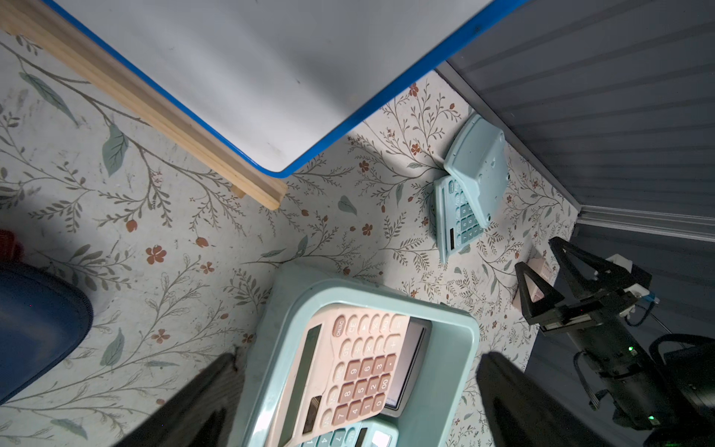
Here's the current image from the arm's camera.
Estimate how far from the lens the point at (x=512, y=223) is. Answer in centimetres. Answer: The camera is 51.2 centimetres from the point at (x=512, y=223).
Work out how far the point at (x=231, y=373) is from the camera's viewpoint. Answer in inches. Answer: 3.5 inches.
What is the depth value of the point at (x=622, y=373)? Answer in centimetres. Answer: That's 28.2 centimetres.
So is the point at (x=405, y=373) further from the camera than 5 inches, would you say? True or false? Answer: true
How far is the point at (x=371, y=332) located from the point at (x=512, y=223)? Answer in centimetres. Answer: They're about 42.0 centimetres apart.
